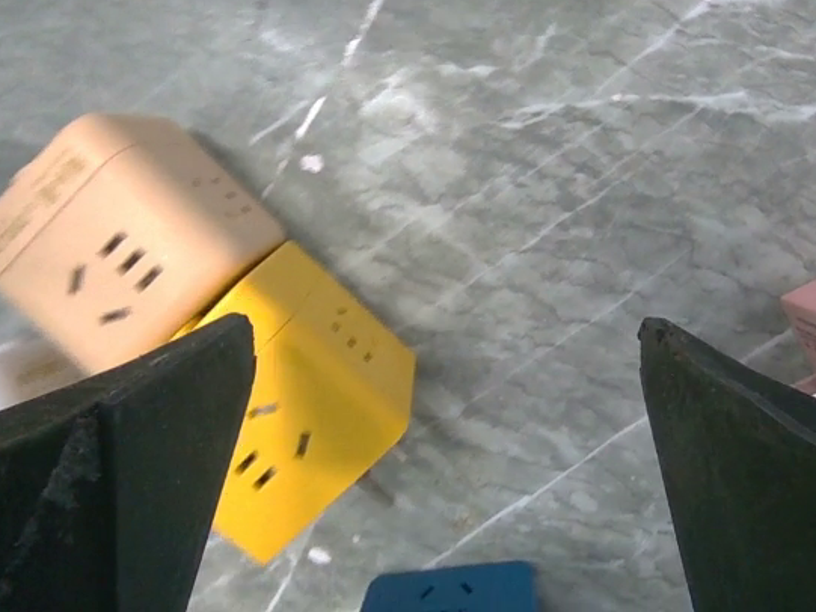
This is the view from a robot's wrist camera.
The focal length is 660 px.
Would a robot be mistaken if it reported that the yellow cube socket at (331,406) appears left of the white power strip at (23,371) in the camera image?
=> yes
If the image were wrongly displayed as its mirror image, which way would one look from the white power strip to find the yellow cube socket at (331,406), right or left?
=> left
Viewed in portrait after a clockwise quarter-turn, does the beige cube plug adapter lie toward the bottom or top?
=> top
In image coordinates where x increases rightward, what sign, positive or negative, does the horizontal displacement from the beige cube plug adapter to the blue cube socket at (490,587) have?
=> positive
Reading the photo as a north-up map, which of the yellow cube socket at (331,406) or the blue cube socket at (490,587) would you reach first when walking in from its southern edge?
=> the blue cube socket
